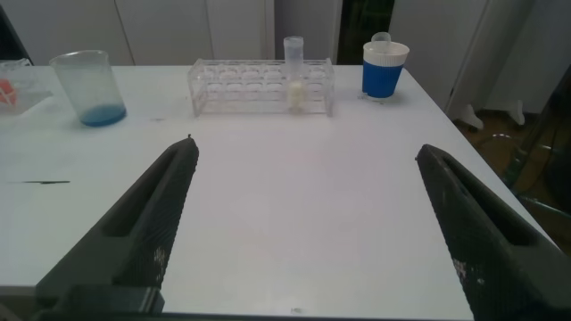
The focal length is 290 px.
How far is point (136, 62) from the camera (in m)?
1.416
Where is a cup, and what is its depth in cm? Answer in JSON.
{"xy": [385, 53], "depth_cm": 48.5}
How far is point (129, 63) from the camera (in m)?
1.415
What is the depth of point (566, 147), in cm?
123.0
